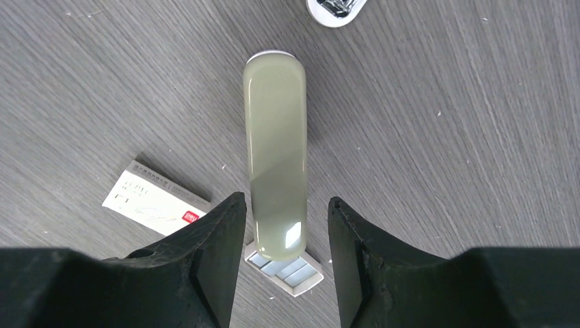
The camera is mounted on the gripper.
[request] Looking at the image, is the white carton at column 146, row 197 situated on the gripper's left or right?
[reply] left
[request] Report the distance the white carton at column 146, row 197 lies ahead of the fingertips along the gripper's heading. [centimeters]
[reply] approx. 1.3 centimeters
